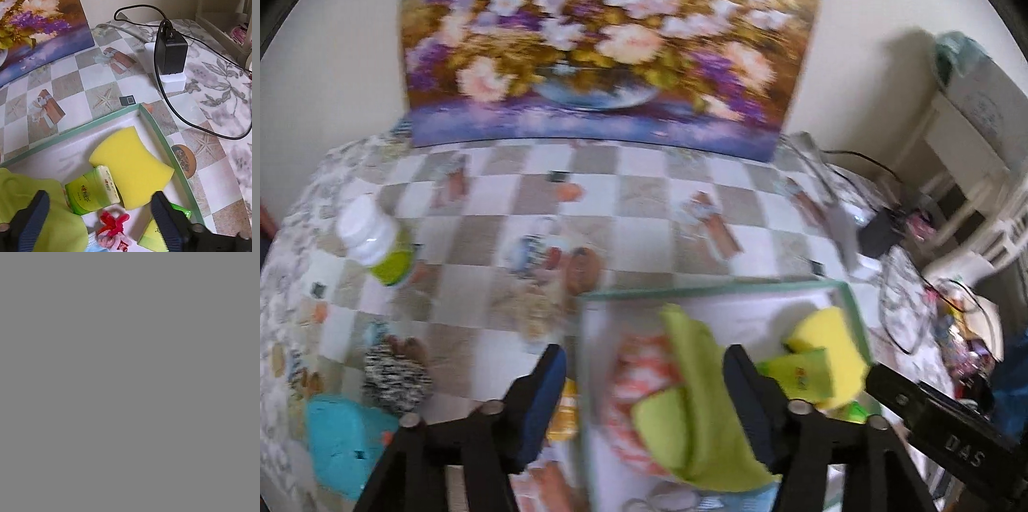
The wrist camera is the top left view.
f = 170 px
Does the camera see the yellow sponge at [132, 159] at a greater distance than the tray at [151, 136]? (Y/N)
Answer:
N
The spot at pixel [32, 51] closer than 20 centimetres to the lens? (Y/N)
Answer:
N
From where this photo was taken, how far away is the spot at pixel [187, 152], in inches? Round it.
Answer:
I'd say 10 inches.
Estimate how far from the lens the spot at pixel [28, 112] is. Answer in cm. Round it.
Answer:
Close to 31 centimetres.
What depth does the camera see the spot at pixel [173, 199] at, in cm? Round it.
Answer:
It's 21 centimetres away.
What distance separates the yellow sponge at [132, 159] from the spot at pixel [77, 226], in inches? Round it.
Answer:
approx 4 inches
